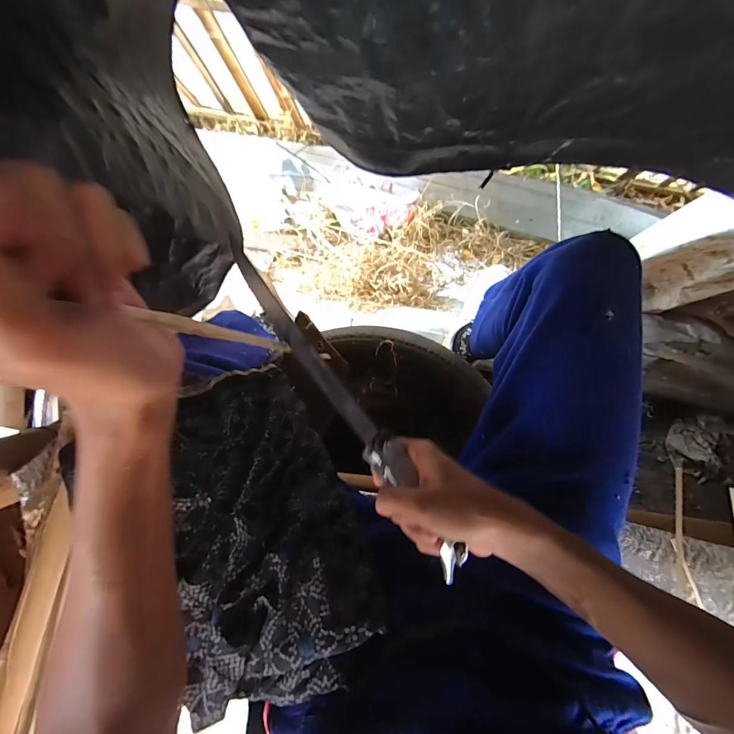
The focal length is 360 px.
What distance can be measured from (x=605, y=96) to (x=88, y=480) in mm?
607

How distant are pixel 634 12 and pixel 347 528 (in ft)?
1.815

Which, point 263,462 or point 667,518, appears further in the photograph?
point 667,518

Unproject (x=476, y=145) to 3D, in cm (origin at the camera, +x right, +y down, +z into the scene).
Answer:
(14.8, -29.6, 48.0)

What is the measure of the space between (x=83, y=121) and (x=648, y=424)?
1203 millimetres

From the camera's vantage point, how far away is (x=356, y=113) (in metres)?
0.436

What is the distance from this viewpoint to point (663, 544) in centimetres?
42.1

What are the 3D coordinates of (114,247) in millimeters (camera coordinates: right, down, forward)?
(-103, -49, 150)

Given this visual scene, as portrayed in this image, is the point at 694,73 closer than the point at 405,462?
No

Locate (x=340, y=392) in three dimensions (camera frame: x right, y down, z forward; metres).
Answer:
(-0.024, 0.024, 0.337)

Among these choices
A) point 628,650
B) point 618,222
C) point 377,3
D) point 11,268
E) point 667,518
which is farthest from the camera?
point 618,222

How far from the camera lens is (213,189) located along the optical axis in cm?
59.7

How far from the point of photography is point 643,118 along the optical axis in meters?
0.439

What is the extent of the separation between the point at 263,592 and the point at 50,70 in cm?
55.3

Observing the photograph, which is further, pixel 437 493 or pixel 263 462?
pixel 263 462

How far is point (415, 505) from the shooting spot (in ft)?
0.877

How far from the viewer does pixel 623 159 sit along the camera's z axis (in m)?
0.501

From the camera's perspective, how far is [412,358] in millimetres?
632

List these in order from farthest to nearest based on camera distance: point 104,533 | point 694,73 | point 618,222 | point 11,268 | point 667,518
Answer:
point 618,222
point 667,518
point 694,73
point 104,533
point 11,268

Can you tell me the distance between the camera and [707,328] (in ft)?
2.803

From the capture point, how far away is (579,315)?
35.5 cm

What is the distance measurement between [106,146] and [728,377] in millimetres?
1202

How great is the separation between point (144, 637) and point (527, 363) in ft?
1.236
